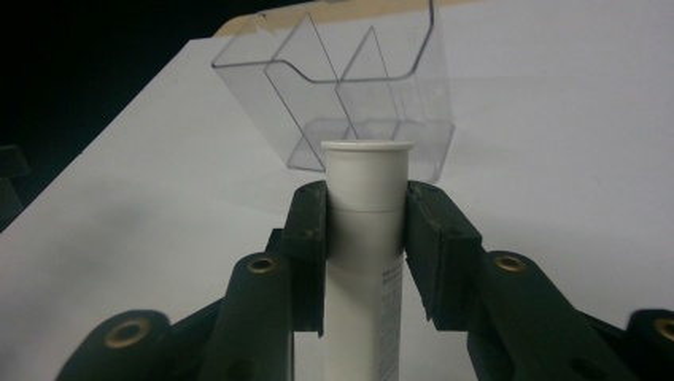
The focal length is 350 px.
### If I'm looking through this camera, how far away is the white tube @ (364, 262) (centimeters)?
9.0 cm

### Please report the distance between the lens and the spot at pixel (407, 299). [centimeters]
18.7 cm

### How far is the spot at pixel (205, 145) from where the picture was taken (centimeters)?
35.6 cm

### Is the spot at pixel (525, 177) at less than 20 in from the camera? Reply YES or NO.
YES

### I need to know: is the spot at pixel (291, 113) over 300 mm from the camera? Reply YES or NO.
NO

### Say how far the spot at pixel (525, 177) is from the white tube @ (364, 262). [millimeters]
157 mm

